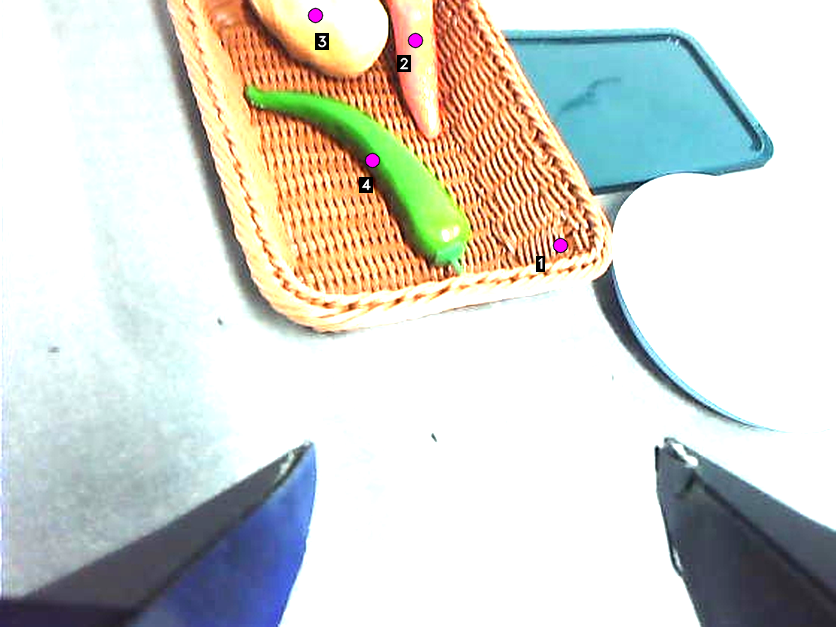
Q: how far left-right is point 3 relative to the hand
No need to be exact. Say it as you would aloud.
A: One hundred one millimetres to the left
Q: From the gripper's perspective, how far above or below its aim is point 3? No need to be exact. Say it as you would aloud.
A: One hundred one millimetres up
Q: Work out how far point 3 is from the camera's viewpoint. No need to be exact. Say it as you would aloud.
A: Three hundred ninety-two millimetres
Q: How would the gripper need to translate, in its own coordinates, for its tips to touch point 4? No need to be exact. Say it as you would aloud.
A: Sixty-seven millimetres to the left, twenty-four millimetres up and two hundred ninety millimetres forward
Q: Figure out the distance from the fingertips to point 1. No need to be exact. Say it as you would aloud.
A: Two hundred seventy-nine millimetres
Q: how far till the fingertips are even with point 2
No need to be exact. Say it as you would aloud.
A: Three hundred fifty-six millimetres
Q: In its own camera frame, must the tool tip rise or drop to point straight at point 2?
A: Up
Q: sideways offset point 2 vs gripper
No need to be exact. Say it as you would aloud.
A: Forty-seven millimetres to the left
